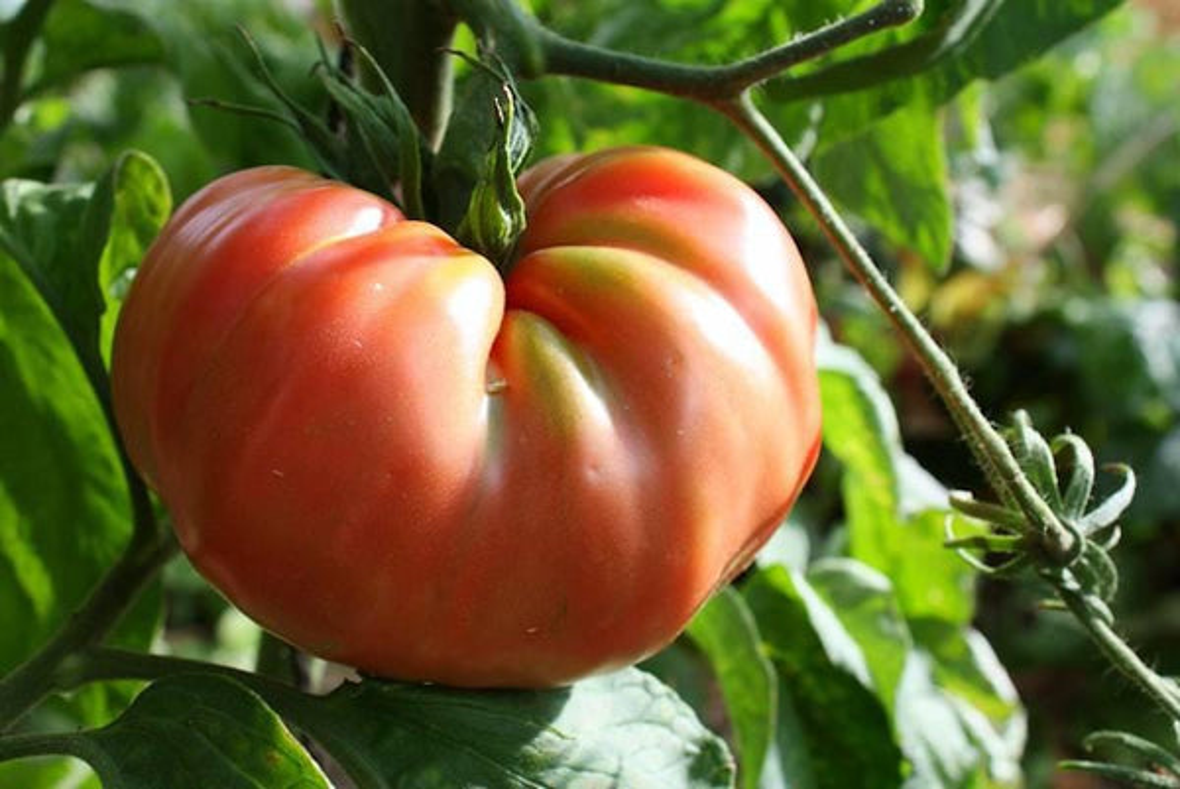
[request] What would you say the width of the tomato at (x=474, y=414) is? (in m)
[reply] The real-world width of the tomato at (x=474, y=414) is close to 0.098 m.
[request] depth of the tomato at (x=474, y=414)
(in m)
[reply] The estimated depth of the tomato at (x=474, y=414) from the camera is 0.371 m.
